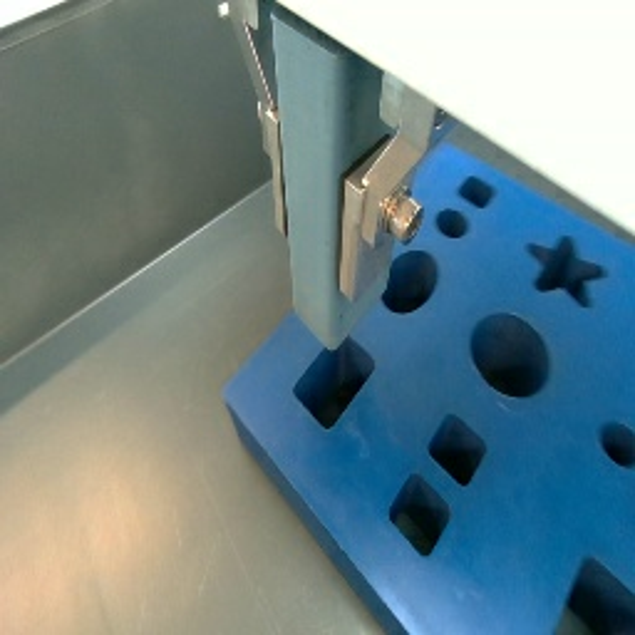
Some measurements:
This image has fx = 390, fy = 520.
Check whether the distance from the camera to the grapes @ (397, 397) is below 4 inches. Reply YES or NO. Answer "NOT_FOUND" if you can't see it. NOT_FOUND
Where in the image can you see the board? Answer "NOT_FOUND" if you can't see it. (534, 447)
